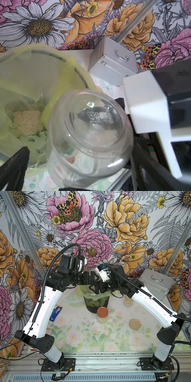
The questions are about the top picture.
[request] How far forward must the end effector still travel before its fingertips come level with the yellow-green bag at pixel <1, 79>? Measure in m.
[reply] 0.137 m
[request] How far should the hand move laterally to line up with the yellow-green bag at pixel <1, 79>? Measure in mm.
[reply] left: 158 mm
